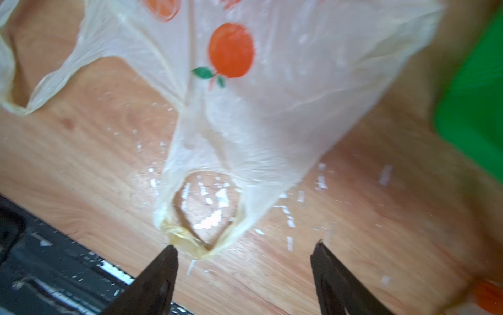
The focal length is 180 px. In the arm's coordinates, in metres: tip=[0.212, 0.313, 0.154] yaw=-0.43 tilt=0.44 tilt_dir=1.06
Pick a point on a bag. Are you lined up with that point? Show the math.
Bag: at (269, 73)
Where the gripper would land: (243, 191)
Gap right in the image ≈ 0.034 m
Gap up in the image ≈ 0.143 m
Image right, in the arm's axes = (cos(yaw), sin(yaw)) = (cos(-0.43), sin(-0.43)) = (0.909, -0.417)
Image up, in the arm's axes = (-sin(yaw), cos(yaw)) = (0.417, 0.909)
Move = gap right × image right + gap up × image up = 0.034 × (0.909, -0.417) + 0.143 × (0.417, 0.909) = (0.091, 0.116) m
Goal = tip + move = (0.212, 0.313) + (0.091, 0.116) = (0.303, 0.429) m
Distance to move = √(0.091² + 0.116²) = 0.147 m
Lined up (within 0.02 m)? 0.147 ≥ 0.02, so no
